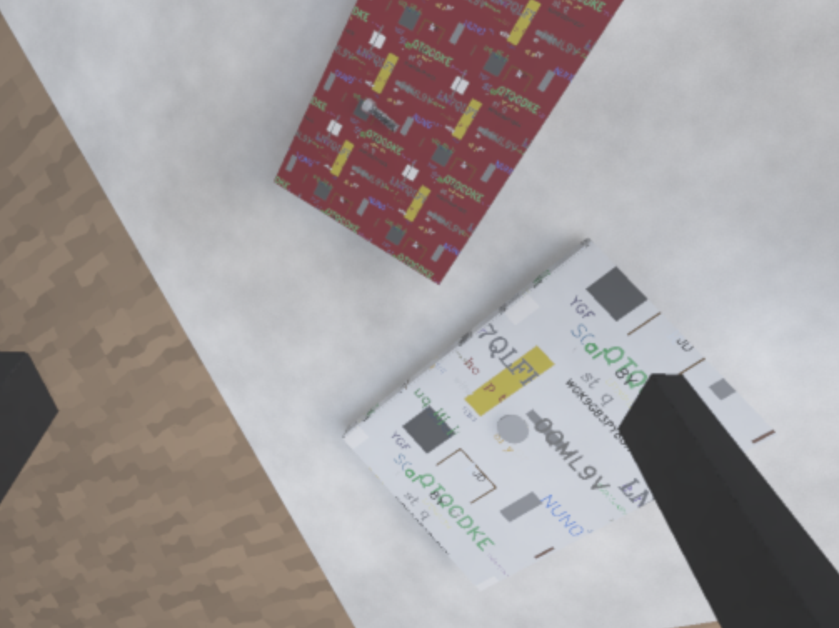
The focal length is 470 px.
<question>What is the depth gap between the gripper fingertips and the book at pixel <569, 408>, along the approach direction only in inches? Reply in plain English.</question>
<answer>Looks like 4.9 in.</answer>
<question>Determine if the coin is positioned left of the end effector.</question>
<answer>No</answer>
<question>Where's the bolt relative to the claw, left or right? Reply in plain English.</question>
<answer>right</answer>
